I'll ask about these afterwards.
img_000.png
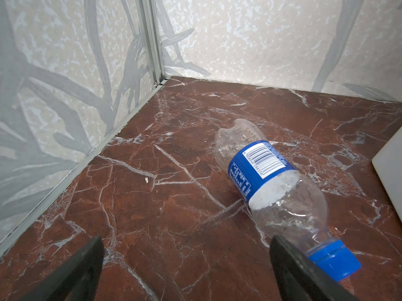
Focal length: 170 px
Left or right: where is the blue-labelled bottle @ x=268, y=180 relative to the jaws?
Right
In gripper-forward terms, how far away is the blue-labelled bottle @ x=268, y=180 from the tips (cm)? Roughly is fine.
Around 6 centimetres
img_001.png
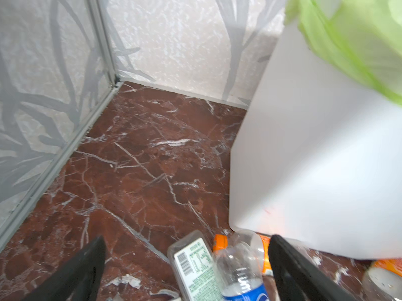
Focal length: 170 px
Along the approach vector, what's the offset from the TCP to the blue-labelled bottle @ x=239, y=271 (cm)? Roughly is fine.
Around 7 centimetres
